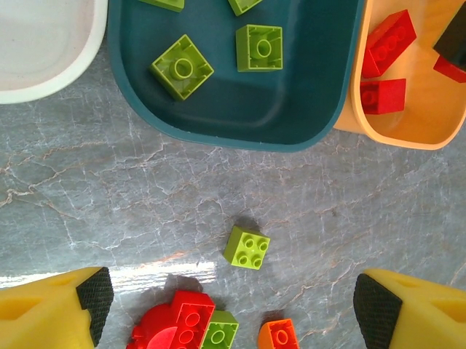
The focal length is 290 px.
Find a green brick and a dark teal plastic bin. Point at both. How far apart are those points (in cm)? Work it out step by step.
Green brick: pixel (182, 69), depth ≈ 20.0 cm
Dark teal plastic bin: pixel (282, 110), depth ≈ 25.5 cm
Offset in the image plane ≈ 8.2 cm
Depth offset = 25.5 − 20.0 = 5.5 cm
Distance = √(offset in the image plane² + depth offset²) = √(8.2² + 5.5²) = 9.9 cm
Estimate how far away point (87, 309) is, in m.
0.08
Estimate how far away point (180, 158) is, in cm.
23.4
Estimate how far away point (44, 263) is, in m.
0.20
